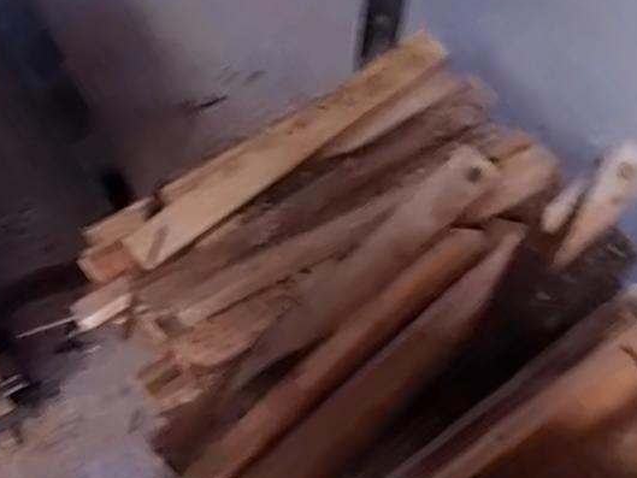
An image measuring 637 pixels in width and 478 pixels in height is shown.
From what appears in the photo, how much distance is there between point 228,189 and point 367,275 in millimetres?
232

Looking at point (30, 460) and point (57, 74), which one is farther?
point (57, 74)

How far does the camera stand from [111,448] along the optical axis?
3.928 ft

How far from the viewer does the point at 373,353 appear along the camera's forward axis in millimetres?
734

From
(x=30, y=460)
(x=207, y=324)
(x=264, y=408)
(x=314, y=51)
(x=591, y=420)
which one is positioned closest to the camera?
(x=591, y=420)

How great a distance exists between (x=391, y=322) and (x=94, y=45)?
1.006m

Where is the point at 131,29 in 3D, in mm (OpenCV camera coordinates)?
(-377, -417, 1484)

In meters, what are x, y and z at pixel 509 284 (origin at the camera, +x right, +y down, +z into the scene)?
(0.200, 0.050, 0.773)

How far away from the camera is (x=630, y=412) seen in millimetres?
631

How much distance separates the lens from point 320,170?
3.123 feet

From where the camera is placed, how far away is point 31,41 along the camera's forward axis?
1.423 m

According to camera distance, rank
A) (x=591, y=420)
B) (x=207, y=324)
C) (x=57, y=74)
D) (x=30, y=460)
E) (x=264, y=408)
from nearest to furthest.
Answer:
(x=591, y=420) → (x=264, y=408) → (x=207, y=324) → (x=30, y=460) → (x=57, y=74)

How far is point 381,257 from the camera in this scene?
819mm

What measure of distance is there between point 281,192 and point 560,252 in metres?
0.351

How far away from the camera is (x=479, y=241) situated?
0.792 metres

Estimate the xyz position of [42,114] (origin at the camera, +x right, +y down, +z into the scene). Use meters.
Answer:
(-0.555, -0.246, 1.469)

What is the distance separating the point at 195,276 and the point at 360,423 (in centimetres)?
28.1

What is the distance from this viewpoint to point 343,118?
978mm

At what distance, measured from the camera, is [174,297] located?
0.833 meters

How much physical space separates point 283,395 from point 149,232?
299mm

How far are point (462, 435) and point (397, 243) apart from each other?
234mm

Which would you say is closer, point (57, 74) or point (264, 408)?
point (264, 408)
